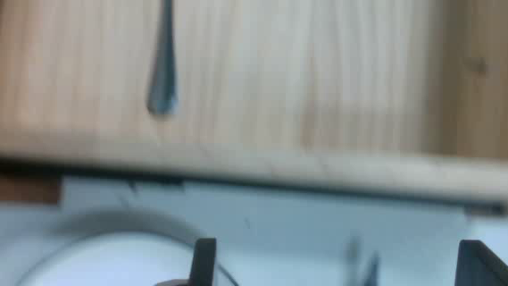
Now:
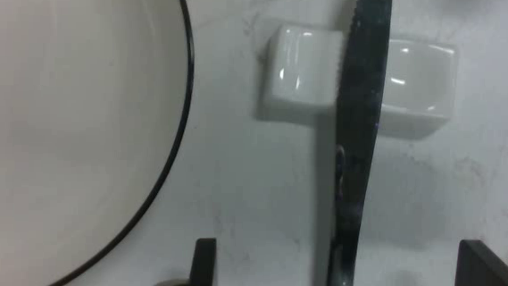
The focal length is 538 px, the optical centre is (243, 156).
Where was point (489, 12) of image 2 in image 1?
[439, 281]
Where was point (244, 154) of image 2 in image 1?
out of view
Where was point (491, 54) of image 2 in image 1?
out of view
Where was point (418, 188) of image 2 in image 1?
out of view
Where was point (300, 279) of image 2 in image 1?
out of view
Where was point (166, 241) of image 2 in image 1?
out of view
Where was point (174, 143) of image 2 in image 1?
out of view
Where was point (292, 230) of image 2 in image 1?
out of view
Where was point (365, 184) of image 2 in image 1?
out of view
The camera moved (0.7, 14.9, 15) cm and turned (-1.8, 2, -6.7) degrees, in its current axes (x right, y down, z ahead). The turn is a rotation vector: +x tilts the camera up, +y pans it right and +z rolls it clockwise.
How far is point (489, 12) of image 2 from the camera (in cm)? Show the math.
In image 1: (439, 281)
Lens distortion: small
Corrected for the turn = (439, 281) rotated by (1.8, -2, 6.7) degrees = (402, 282)
Parallax in y = 282 - 12 = 270 px
Pixels from centre = 282 - 156 = 126 px
Depth = (focal length * move down - pixels from centre * move ahead) / parallax = (538 * 14.9 - 126 * 15) / 270 = (8016.2 - 1890) / 270 = 6126.2 / 270 = 22.7 cm
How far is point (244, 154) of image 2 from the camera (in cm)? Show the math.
In image 1: out of view, so can't triangulate
Depth by eye ~ 22.0 cm
